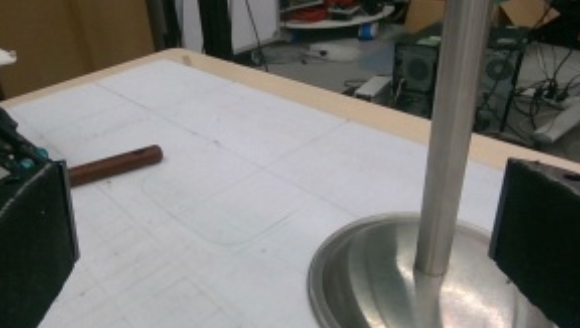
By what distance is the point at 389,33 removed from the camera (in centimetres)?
323.3

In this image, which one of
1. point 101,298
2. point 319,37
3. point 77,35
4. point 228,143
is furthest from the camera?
point 319,37

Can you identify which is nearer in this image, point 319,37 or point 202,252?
point 202,252

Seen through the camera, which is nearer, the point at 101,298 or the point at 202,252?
the point at 101,298

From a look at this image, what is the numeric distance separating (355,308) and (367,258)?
0.145ft

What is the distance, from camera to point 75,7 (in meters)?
1.905

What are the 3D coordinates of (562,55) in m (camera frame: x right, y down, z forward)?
(1.418, -0.572, 2.472)

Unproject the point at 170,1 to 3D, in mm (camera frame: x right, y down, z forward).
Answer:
(-581, -791, 2053)

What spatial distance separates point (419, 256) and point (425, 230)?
0.022 meters

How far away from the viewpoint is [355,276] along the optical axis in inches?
11.39

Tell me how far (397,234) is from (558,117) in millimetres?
1690

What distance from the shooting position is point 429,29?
187.4 cm

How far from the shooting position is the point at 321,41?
3185 mm

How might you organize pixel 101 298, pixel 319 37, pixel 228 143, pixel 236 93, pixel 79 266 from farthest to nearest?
pixel 319 37 > pixel 236 93 > pixel 228 143 > pixel 79 266 > pixel 101 298

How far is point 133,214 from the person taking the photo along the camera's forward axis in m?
0.358

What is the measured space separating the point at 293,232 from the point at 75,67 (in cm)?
201.4

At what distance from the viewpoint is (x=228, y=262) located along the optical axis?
1.008ft

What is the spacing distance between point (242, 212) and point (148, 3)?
218.9cm

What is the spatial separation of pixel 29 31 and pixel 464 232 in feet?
6.655

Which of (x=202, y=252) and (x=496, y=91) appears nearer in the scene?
(x=202, y=252)

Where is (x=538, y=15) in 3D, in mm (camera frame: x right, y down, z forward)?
(1310, -794, 2488)

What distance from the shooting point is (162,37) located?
7.533ft

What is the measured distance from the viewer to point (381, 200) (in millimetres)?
366
